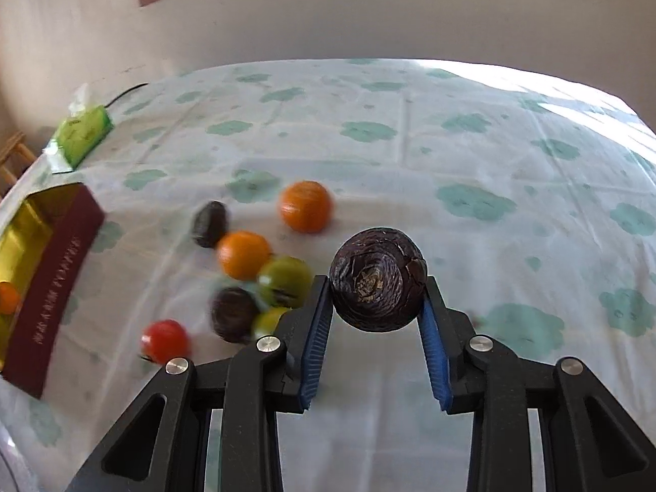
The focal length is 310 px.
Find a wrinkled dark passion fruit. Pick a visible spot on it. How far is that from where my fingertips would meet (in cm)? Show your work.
Where the fingertips would meet: at (376, 291), depth ≈ 12.9 cm
Wrinkled dark passion fruit: at (376, 273), depth ≈ 10.6 cm
Forward = object depth − fingertip depth = 10.6 − 12.9 = -2.3 cm
Right of the fingertips ≈ 0.0 cm
Down from the fingertips ≈ -1.3 cm
Straight-line distance = √(forward² + right² + down²) = √((-2.3)² + 0.0² + (-1.3)²) = 2.6 cm
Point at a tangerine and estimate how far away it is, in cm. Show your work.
Location: (306, 205)
Edge pixels: (279, 206), (332, 206)
Size in pixels = 332 − 279 = 53 px
Physical size ≈ 4.1 cm
Depth = focal length × physical size / size in pixels = 310 × 4.1 / 53 = 24.0 cm
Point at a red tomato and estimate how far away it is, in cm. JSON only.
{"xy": [166, 340], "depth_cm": 14.8}
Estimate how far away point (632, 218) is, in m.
0.239
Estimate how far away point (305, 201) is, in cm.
22.6
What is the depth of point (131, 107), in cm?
47.6
